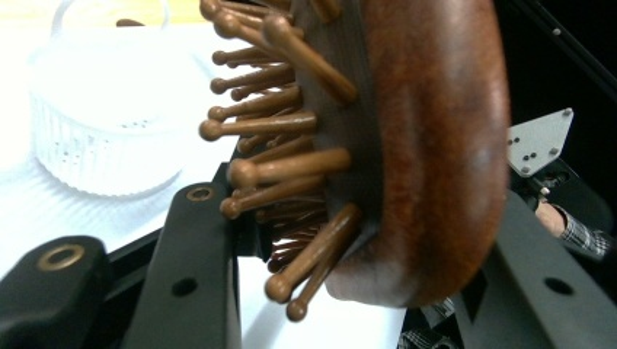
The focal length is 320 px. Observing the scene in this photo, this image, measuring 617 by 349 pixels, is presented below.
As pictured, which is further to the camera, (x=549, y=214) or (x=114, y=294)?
(x=549, y=214)

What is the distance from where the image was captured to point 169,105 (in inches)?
13.37

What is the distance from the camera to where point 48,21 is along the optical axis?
1.120 feet

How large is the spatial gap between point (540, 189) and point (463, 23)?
0.315 metres

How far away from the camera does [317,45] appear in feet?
0.248

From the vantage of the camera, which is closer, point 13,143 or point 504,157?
point 504,157

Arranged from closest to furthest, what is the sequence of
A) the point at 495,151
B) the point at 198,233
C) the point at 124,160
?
1. the point at 495,151
2. the point at 198,233
3. the point at 124,160

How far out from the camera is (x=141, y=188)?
27.0 centimetres

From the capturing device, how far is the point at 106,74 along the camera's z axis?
28.2cm

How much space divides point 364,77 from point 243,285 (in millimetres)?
261

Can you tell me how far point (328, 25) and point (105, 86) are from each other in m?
0.296

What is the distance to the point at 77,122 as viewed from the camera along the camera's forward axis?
0.192m

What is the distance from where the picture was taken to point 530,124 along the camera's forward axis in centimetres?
29.4

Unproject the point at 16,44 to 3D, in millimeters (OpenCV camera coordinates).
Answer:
(-278, -125, 300)

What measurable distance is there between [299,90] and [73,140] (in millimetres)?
194

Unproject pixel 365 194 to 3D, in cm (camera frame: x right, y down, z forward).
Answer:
(1.2, 0.4, 6.8)

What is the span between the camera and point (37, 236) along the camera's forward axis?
0.218 metres
